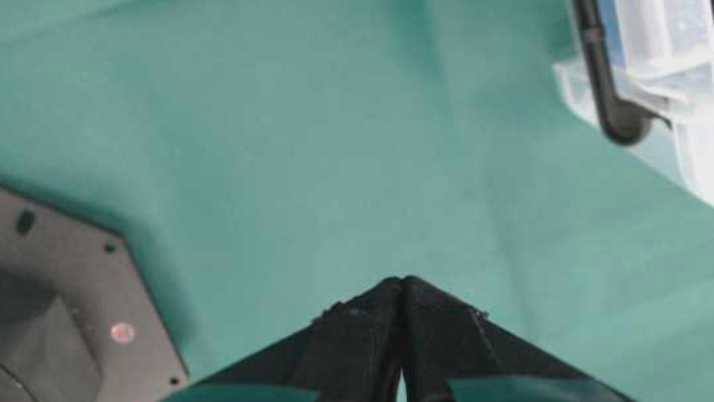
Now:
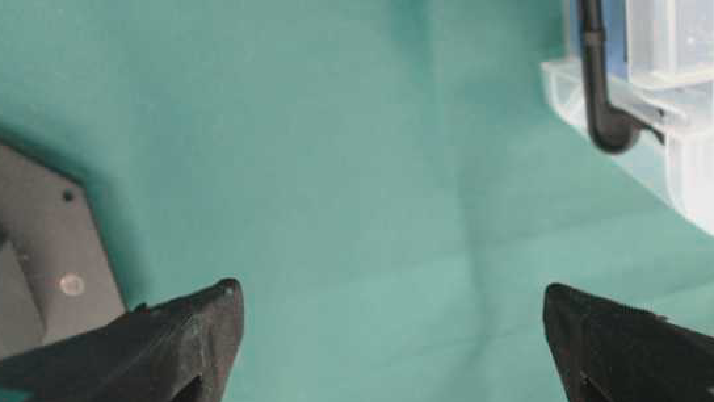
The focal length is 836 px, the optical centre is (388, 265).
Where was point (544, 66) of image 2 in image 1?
[555, 67]
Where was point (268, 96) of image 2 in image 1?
[288, 130]
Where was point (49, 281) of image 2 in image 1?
[101, 331]
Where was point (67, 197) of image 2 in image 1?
[109, 249]
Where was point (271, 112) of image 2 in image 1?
[292, 145]
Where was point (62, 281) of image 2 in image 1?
[113, 330]
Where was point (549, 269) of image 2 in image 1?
[586, 267]
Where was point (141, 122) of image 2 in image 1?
[170, 170]
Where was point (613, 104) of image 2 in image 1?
[621, 97]
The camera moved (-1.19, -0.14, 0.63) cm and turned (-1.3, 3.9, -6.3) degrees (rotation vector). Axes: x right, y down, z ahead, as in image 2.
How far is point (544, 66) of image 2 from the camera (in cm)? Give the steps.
Match in image 1: (555, 67)
Lens distortion: small
Without the rotation = (555, 67) rotated by (1.3, -3.9, 6.3) degrees = (519, 66)
Disparity in x = 519 − 544 = -25 px
Pixels from centre = 519 − 388 = 131 px
Depth = (focal length × move right − pixels from centre × move ahead) / disparity = (836 × (-1.19) − 131 × 0.63) / (-25) = (-994.84 − 82.53) / (-25) = -1077.37 / (-25) = 43.1 cm
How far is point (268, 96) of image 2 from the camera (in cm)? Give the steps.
Match in image 1: (288, 130)
Lens distortion: small
Without the rotation = (288, 130) rotated by (1.3, -3.9, 6.3) degrees = (246, 96)
Disparity in x = 246 − 268 = -22 px
Pixels from centre = 246 − 388 = -142 px
Depth = (focal length × move right − pixels from centre × move ahead) / disparity = (836 × (-1.19) − (-142) × 0.63) / (-22) = (-994.84 − (-89.46)) / (-22) = -905.38 / (-22) = 41.2 cm
